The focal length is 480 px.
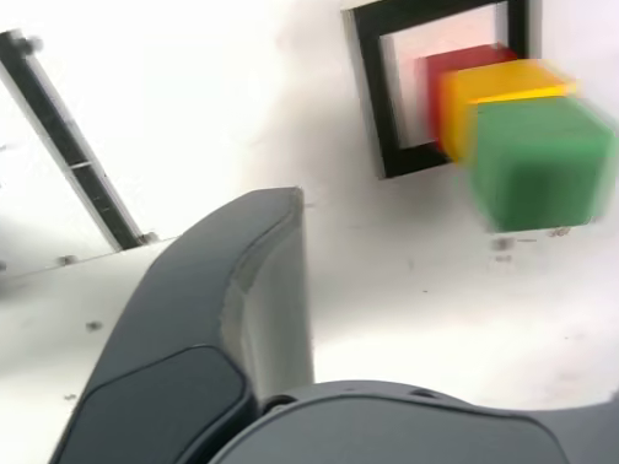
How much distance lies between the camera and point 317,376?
42.3 centimetres

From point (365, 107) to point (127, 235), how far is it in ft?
0.594

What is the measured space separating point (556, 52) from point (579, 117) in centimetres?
11.3

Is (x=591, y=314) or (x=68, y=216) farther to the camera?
(x=591, y=314)

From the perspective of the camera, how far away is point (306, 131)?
0.953 ft

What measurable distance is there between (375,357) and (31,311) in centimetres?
28.1

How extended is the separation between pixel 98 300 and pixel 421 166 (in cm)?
25.6

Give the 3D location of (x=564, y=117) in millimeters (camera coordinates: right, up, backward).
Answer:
(97, 44, -184)

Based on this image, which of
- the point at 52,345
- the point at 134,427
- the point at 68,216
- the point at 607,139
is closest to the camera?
the point at 134,427

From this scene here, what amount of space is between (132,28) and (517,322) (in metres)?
0.353

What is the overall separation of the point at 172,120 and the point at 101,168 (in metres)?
0.058

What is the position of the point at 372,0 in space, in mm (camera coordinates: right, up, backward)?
(33, 121, -250)

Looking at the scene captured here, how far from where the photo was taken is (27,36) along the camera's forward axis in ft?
0.820

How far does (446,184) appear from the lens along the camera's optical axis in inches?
12.51

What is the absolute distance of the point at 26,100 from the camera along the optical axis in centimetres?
26.9

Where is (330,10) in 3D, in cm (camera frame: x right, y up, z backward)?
(1.1, 11.7, -25.2)

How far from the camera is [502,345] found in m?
0.412

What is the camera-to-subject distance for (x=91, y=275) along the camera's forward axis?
1.135 ft

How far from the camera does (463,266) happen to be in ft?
1.180

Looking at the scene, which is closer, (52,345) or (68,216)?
(68,216)

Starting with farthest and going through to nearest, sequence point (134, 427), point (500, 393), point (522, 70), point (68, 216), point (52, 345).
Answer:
point (500, 393)
point (52, 345)
point (68, 216)
point (522, 70)
point (134, 427)

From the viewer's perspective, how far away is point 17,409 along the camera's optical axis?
433 millimetres

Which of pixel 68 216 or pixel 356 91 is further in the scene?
pixel 68 216
